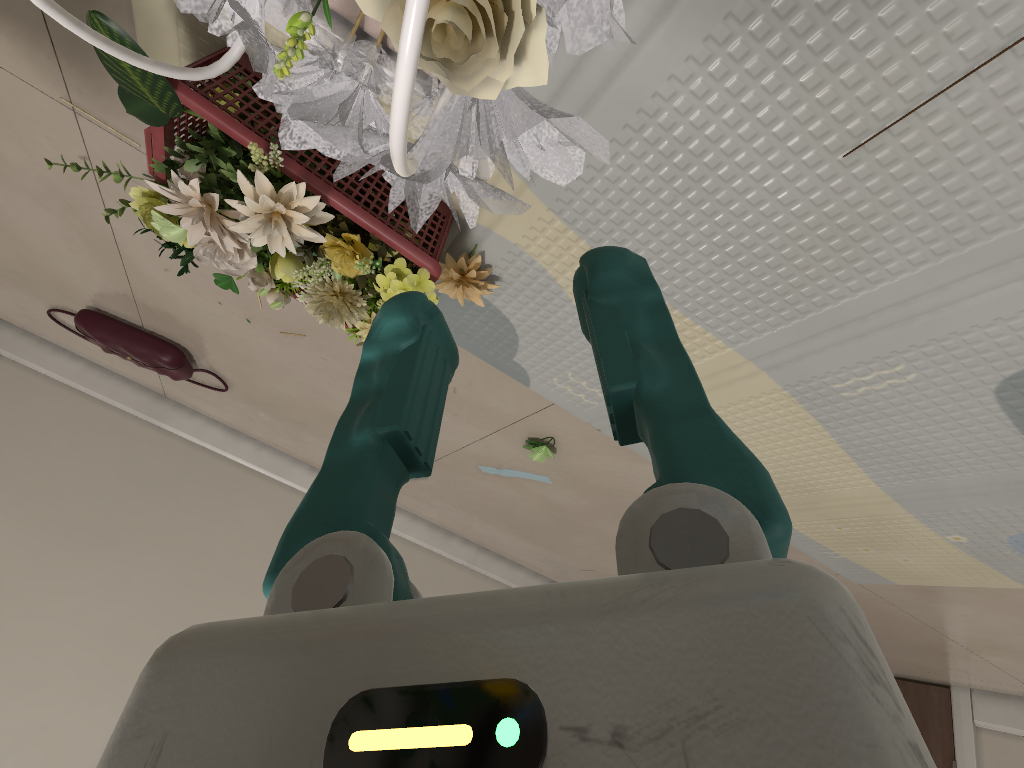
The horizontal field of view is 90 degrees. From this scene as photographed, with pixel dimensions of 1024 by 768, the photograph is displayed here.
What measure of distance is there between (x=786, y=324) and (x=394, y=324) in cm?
56.7

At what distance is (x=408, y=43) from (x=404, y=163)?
0.065m

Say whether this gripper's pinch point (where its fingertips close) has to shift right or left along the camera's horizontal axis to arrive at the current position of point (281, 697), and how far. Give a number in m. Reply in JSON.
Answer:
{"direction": "left", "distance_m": 0.021}

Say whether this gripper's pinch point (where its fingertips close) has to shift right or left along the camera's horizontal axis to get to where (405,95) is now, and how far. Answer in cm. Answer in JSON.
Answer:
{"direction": "left", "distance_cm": 3.6}

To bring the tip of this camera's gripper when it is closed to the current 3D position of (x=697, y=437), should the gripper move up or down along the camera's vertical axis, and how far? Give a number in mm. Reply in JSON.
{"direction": "down", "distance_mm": 25}

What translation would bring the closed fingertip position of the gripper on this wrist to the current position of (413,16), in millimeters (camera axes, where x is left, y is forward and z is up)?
(30, 34, 94)

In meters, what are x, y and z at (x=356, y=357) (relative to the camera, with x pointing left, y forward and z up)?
(0.310, 1.030, 0.053)

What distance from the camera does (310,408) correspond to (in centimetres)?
140.0

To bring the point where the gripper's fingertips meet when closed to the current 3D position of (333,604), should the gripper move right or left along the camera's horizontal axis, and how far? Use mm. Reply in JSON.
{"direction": "left", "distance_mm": 24}

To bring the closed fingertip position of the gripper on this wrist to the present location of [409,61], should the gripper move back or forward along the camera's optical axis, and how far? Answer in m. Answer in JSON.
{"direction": "forward", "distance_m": 0.043}

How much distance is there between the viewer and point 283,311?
3.168ft

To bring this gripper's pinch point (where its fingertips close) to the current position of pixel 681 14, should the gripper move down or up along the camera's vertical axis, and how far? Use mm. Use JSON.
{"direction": "up", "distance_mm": 242}

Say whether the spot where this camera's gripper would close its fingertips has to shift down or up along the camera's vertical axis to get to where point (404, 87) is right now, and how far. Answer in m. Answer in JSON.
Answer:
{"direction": "up", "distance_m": 0.081}

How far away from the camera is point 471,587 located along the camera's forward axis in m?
2.156

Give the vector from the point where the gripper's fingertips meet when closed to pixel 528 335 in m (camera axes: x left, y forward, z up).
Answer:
(-0.024, 0.631, 0.054)

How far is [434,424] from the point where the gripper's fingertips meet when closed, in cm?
3.3

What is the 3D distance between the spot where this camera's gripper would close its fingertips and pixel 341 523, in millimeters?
62

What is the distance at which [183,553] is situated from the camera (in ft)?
5.668

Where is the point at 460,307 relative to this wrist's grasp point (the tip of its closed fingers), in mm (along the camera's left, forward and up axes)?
(75, 628, 94)

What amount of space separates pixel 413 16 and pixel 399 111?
31mm
